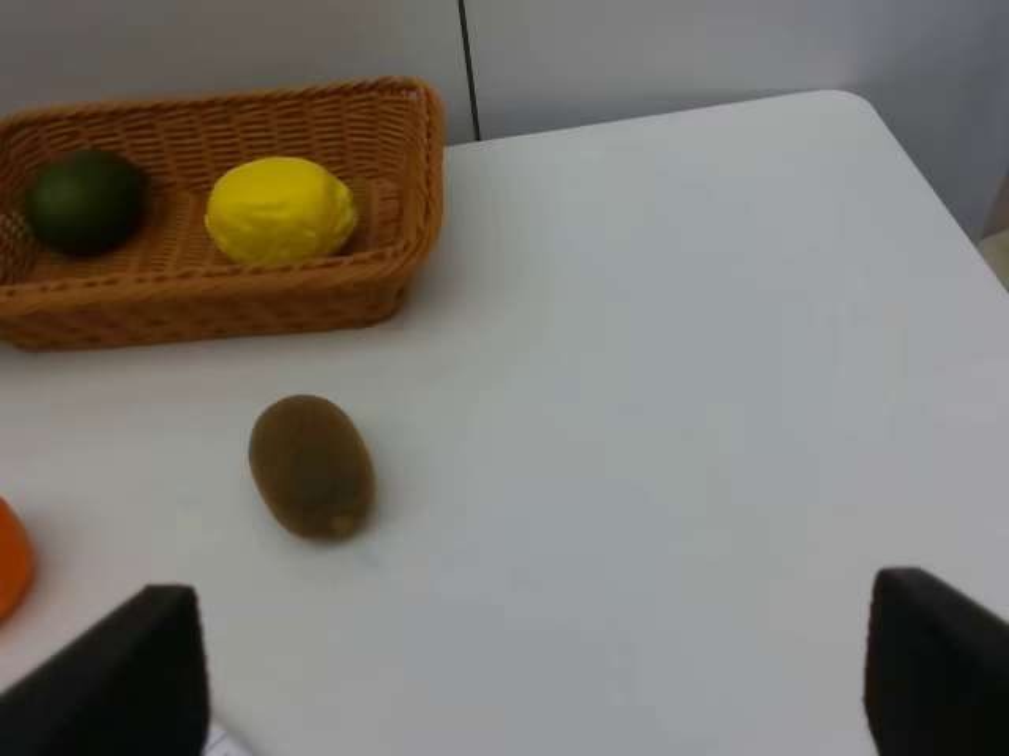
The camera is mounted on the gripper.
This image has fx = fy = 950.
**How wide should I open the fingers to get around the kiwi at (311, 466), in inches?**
2.1 inches.

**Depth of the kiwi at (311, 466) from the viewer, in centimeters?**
43.2 centimeters.

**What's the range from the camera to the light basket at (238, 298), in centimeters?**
50.3 centimeters.

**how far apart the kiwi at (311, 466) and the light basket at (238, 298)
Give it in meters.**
0.122 meters.

